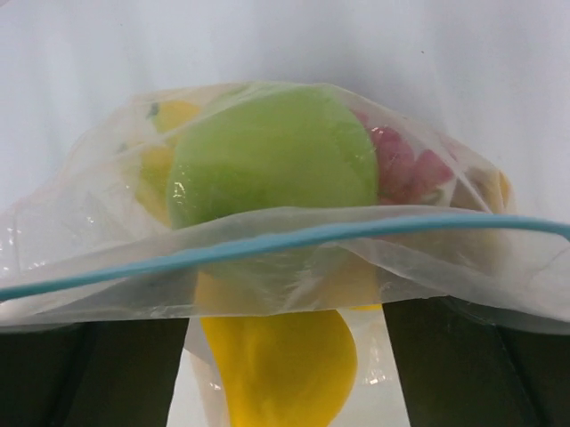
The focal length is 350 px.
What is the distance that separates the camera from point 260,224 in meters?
0.128

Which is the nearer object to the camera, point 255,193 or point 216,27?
point 255,193

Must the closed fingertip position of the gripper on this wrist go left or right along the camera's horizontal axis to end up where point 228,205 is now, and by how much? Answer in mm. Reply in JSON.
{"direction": "left", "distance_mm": 21}

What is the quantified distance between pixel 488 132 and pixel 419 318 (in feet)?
0.508

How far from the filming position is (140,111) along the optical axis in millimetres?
284

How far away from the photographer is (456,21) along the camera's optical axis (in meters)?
0.216

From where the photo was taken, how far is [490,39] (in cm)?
20.9

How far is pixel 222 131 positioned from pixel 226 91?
13.7 centimetres

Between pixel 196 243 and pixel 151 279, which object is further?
pixel 196 243

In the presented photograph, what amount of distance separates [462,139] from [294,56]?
12.6 centimetres

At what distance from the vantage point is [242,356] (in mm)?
136

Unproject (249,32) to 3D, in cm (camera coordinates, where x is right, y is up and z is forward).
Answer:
(-2.9, 13.2, 25.8)

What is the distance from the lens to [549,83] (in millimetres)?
197

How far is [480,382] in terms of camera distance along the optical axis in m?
0.068

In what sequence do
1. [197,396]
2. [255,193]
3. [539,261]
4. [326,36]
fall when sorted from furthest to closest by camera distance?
[197,396] → [326,36] → [539,261] → [255,193]

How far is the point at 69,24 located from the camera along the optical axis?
0.319 metres

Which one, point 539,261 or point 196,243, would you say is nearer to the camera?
point 196,243

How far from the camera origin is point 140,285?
0.104 metres

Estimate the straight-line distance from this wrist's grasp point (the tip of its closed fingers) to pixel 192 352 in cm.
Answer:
19.0

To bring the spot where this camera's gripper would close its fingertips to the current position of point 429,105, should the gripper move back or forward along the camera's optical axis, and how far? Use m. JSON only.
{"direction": "forward", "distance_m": 0.068}

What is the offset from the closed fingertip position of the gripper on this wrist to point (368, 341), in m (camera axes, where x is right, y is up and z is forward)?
(0.052, -0.067, 0.076)

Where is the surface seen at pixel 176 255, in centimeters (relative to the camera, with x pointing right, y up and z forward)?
(-4.0, -1.6, 12.5)

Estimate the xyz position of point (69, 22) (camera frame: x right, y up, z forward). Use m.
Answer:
(-0.200, 0.172, 0.319)

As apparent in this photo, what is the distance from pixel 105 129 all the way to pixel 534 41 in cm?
31.6

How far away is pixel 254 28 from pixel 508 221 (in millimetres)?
212

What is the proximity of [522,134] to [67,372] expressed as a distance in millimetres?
233

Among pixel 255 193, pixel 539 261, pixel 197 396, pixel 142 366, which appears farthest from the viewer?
pixel 197 396
